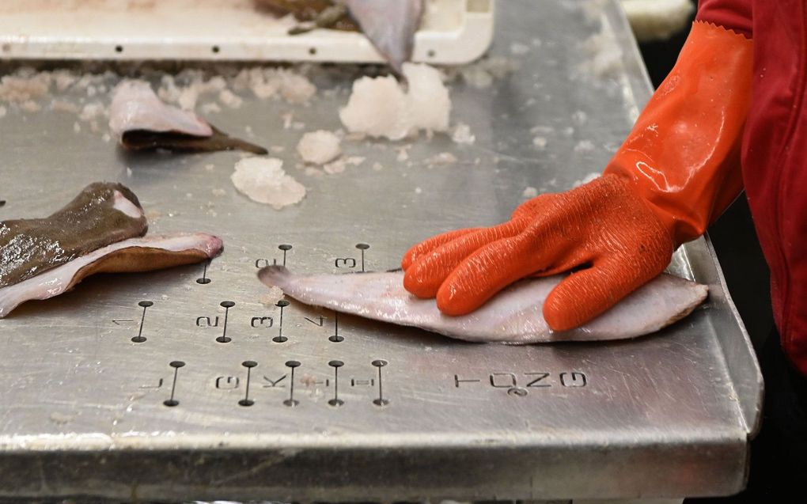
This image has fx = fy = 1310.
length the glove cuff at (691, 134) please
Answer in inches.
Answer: 6.3
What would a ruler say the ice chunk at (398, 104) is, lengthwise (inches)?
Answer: 4.1
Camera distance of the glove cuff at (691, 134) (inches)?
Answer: 40.0
